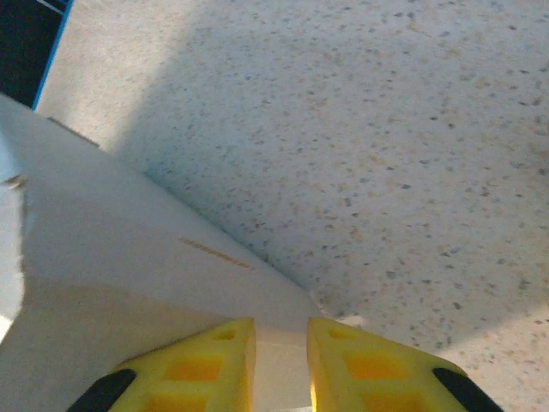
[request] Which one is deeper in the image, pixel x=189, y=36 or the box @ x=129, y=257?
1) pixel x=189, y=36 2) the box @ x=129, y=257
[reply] 1
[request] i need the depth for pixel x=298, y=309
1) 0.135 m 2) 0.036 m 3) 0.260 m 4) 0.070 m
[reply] 1
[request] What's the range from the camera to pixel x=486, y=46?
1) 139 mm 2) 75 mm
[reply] 1
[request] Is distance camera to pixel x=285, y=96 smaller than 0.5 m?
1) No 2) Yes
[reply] 2
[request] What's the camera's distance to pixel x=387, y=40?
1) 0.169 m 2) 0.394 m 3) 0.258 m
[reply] 1
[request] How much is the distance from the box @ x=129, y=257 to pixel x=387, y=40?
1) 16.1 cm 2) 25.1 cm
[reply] 1
